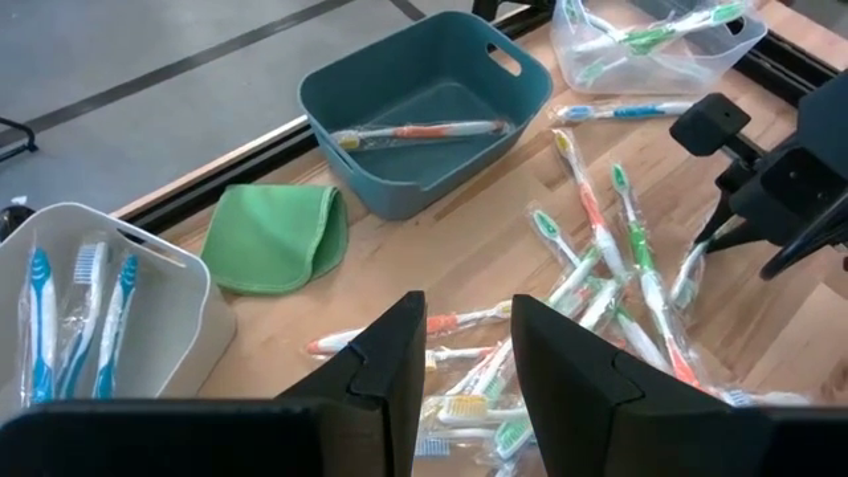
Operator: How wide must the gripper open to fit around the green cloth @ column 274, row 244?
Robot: About 0.112 meters.
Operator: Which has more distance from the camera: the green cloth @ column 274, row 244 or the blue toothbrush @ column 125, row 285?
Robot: The green cloth.
